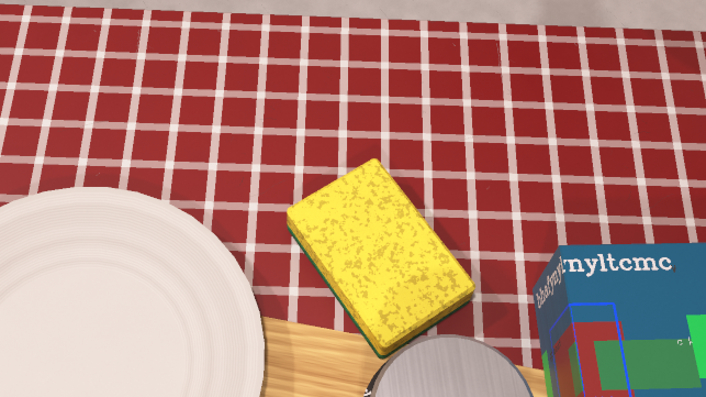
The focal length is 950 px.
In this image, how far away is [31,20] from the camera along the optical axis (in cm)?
59.9

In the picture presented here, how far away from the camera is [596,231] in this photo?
1.815ft

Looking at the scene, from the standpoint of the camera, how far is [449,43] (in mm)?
608

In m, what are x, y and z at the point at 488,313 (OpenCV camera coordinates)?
(0.075, 0.064, 0.527)

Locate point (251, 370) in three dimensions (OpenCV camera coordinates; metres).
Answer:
(-0.052, 0.088, 0.486)

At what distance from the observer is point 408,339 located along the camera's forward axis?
1.664 feet

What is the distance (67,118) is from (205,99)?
0.084 metres

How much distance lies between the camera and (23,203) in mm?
520

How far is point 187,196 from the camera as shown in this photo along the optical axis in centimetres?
55.0

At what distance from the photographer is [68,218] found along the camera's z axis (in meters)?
0.522

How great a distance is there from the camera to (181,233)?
20.46 inches

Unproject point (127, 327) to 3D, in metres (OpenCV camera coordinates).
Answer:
(-0.121, 0.069, 0.507)

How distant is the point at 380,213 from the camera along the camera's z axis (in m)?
0.522
